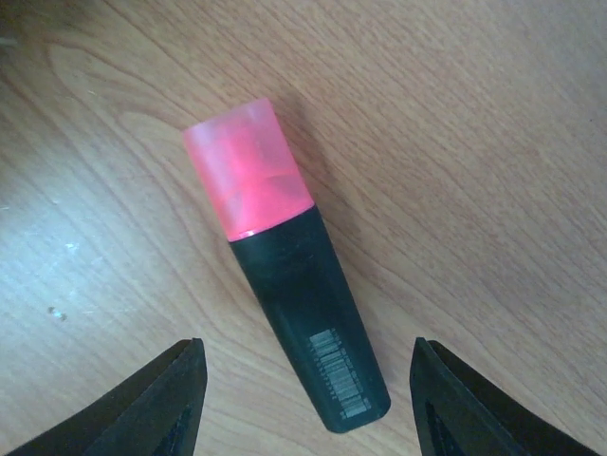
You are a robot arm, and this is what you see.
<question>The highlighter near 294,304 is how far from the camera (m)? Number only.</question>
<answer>0.107</answer>
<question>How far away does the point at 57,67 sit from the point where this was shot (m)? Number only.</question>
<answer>0.105</answer>
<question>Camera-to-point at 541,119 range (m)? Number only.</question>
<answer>0.115</answer>
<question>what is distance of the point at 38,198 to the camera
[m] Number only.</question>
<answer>0.112</answer>
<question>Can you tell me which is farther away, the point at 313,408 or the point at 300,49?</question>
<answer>point at 313,408</answer>
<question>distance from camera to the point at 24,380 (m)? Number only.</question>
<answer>0.123</answer>
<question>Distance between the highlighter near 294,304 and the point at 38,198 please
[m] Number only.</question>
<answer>0.084</answer>
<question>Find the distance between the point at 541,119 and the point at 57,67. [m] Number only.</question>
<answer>0.146</answer>
